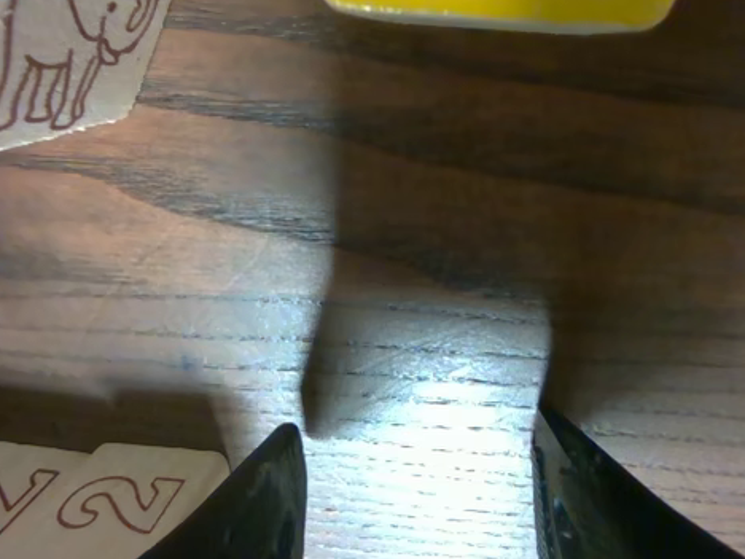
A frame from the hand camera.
**Question:** How far is it from the fingertips to the block near (26, 58)? Roughly is fine. Tell me briefly.
**Answer:** My estimate: 8 cm.

